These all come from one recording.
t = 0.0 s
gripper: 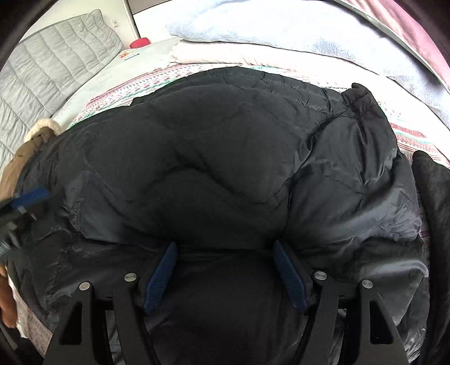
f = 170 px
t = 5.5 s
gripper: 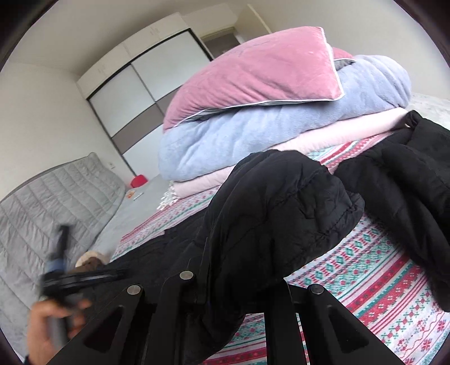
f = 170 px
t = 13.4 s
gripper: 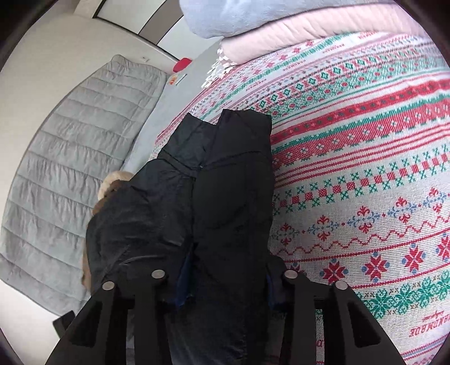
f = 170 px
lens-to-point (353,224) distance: 9.5 cm.
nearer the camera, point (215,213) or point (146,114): Point (215,213).
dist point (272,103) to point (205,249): 19.2 cm.
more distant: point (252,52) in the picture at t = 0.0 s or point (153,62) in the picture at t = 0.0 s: Point (153,62) in the picture at t = 0.0 s.
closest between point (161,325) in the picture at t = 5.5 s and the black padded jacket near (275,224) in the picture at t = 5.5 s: Point (161,325) in the picture at t = 5.5 s.
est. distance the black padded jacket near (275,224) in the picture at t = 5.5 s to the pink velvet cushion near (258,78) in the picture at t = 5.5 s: 44.4 cm.
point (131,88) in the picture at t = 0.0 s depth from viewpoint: 39.6 cm.
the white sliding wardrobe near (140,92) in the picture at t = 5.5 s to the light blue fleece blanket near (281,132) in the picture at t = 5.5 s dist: 215.5 cm.
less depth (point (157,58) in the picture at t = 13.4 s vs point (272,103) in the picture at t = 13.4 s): Point (272,103) in the picture at t = 13.4 s.
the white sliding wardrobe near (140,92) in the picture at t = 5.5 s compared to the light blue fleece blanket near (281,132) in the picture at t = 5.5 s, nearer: The light blue fleece blanket.
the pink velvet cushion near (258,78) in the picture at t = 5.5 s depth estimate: 37.9 cm.
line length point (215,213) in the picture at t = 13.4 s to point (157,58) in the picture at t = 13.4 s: 203.4 cm.
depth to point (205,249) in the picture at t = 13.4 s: 11.2 cm.
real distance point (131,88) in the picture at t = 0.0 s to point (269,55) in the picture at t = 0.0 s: 39.9 cm.
